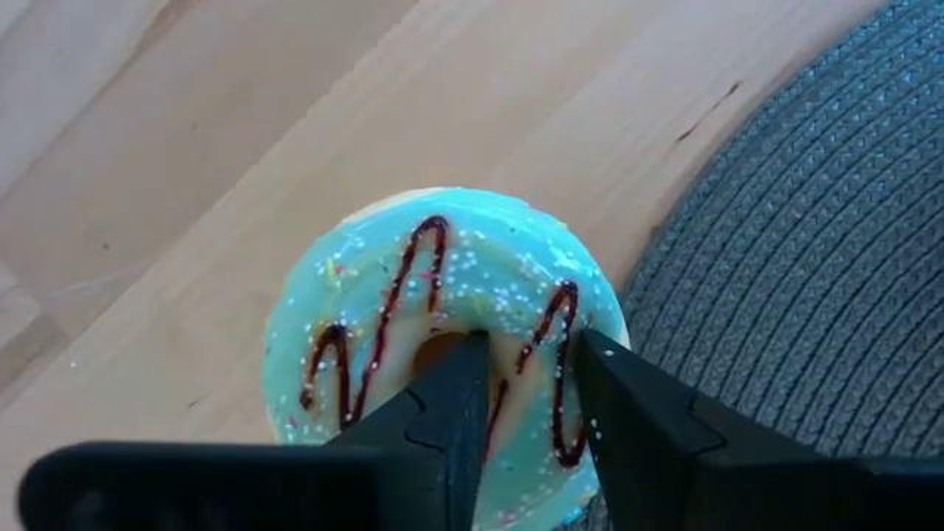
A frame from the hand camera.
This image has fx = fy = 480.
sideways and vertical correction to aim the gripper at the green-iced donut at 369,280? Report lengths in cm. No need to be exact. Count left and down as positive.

[+3, -2]

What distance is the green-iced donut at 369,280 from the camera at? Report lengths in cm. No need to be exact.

9

